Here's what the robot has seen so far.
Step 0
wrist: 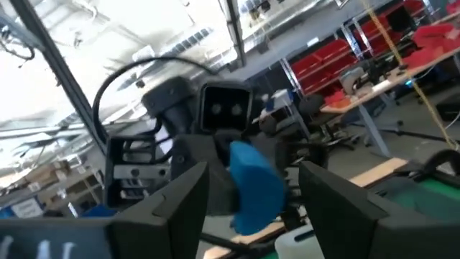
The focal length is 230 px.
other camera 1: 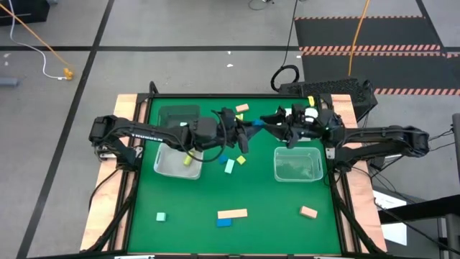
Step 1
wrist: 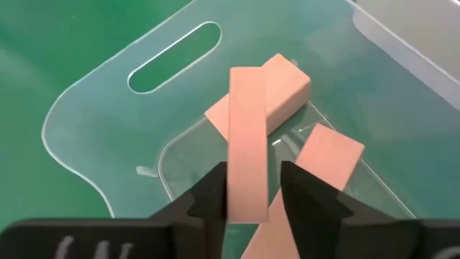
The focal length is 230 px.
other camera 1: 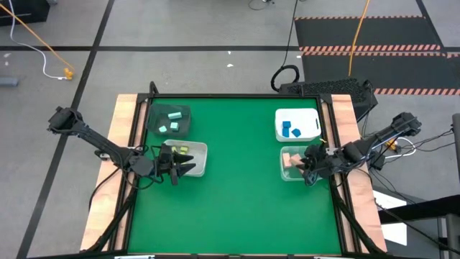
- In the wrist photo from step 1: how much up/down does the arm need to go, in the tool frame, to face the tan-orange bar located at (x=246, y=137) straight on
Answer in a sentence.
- Move 2.0cm up.
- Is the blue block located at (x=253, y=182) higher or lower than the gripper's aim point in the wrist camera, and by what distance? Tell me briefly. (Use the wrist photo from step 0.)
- 0.6cm down in the wrist view.
